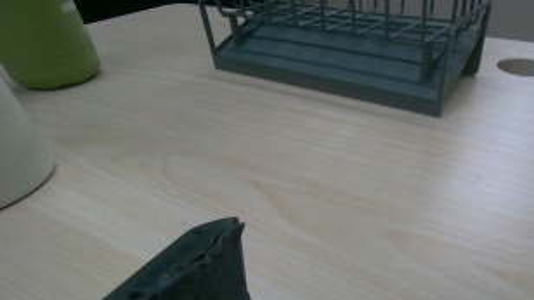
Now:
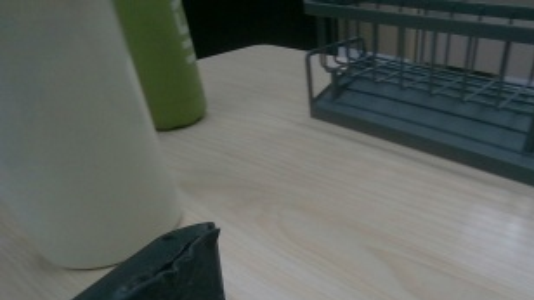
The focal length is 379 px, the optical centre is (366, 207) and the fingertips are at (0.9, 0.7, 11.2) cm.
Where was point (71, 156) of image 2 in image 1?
out of view
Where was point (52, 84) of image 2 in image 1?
out of view
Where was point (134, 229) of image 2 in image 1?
out of view
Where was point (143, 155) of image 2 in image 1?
out of view
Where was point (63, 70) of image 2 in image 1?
out of view
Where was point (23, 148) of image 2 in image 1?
out of view
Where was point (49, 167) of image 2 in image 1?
out of view
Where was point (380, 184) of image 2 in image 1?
[275, 125]
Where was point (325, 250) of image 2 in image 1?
[205, 188]
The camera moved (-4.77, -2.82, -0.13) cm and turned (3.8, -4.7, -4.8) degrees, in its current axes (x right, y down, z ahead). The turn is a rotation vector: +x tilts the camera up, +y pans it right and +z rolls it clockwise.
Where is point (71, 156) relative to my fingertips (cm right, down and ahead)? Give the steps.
Match in image 1: out of view, so can't triangulate
Estimated depth ~ 17.3 cm
Right of the camera ~ -13.6 cm
Down from the camera ~ -2.4 cm
From the fingertips = (right, down, depth) - fingertips = (-13.6, -2.4, 17.3) - (0.9, 0.7, 11.2) = (-14.5, -3.1, 6.1) cm
Would the fingertips close on that exact spot? no
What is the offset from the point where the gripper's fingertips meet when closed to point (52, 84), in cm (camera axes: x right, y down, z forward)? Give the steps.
Match in image 1: out of view, so can't triangulate
Estimated depth ~ 15.6 cm
Right of the camera ~ -13.1 cm
Down from the camera ~ -5.2 cm
From the fingertips = (right, down, depth) - fingertips = (-13.1, -5.2, 15.6) - (0.9, 0.7, 11.2) = (-14.0, -5.9, 4.4) cm
Would the fingertips close on that exact spot? no
